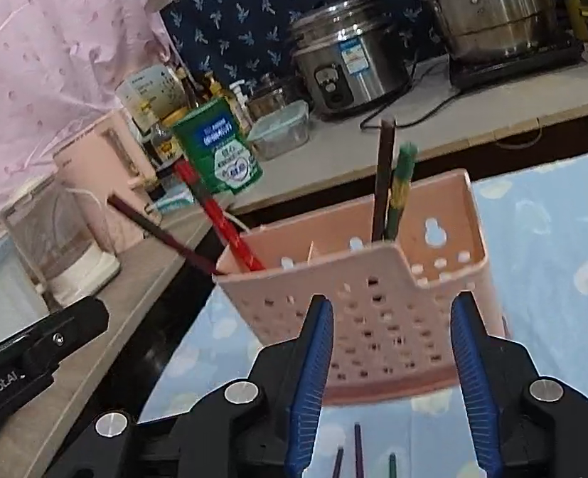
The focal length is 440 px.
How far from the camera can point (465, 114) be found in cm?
70.2

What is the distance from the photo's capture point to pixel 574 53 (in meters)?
0.656

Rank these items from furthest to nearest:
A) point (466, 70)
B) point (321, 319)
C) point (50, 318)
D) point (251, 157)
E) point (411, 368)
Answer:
point (251, 157) > point (466, 70) > point (411, 368) > point (50, 318) > point (321, 319)

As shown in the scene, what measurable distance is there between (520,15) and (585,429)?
84.2 centimetres

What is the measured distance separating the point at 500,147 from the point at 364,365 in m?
0.508

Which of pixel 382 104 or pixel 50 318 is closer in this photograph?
pixel 50 318

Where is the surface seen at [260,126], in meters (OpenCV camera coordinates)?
(-0.084, -0.259, 1.016)

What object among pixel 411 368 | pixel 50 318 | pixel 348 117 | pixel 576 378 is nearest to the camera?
pixel 50 318

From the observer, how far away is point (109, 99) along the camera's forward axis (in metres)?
1.152

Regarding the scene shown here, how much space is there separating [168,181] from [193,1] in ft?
1.995

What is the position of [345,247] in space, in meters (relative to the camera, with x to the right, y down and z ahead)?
(0.039, 0.006, 0.336)

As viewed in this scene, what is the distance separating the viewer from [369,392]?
1.098ft

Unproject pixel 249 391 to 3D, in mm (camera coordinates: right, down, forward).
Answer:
(-10, 30, 83)

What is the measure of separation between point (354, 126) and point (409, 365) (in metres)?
0.698

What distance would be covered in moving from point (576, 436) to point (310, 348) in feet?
0.197

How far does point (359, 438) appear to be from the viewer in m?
0.313

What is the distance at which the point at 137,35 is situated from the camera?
1193 mm

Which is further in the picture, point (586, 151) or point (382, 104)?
point (382, 104)

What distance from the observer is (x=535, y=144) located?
2.192 ft

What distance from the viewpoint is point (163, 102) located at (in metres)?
1.264

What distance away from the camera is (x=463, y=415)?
0.932ft

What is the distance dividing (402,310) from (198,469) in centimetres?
23.4

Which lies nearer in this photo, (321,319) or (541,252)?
(321,319)
